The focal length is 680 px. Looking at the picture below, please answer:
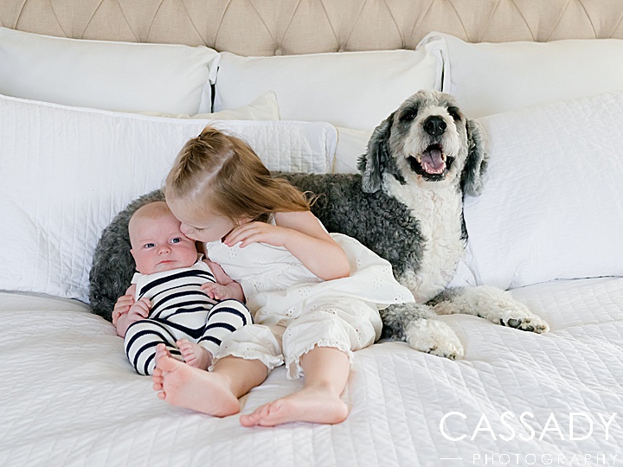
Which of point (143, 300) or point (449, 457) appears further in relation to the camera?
point (143, 300)

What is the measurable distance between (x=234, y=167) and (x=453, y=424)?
744 millimetres

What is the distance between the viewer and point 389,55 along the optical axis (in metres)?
2.21

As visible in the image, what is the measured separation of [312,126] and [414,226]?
445 millimetres

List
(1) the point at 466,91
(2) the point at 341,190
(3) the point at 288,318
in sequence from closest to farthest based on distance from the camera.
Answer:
(3) the point at 288,318
(2) the point at 341,190
(1) the point at 466,91

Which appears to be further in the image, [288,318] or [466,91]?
[466,91]

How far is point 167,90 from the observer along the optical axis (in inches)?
83.3

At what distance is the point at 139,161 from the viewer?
1.80 meters

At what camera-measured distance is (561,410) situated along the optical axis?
1.05 meters

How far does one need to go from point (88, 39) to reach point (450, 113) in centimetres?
132

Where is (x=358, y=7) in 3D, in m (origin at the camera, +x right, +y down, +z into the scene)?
(0.16, -0.78, 2.33)

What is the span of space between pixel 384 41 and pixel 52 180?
1246mm

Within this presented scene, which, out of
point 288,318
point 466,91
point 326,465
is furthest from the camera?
point 466,91

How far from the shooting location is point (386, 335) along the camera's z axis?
155 cm

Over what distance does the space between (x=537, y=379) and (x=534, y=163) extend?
0.78m

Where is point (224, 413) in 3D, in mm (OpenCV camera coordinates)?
(-139, 289, 1079)

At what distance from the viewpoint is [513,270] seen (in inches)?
68.3

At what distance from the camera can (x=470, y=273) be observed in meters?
1.77

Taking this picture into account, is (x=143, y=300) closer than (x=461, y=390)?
No

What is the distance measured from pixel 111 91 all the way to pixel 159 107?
0.50ft

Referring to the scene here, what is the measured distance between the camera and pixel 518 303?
1.56 metres

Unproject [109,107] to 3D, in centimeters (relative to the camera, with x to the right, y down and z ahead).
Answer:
(-62, -39, 206)

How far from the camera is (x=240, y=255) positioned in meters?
1.57
